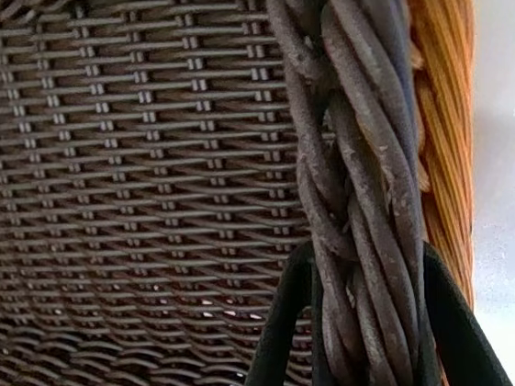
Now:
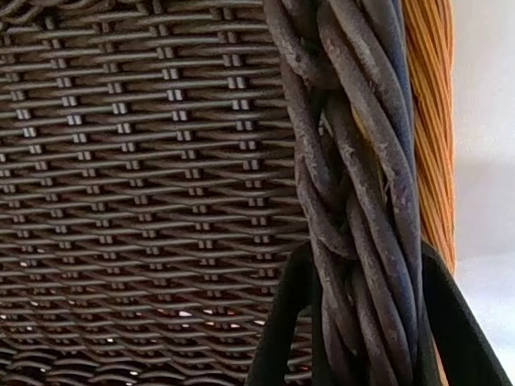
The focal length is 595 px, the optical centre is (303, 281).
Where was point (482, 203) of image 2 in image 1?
out of view
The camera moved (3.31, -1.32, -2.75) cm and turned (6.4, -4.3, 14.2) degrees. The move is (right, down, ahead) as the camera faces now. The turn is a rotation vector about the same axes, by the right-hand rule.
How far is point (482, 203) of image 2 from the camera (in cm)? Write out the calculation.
Same point in image 1: out of view, so can't triangulate
Estimated depth ≈ 25.5 cm
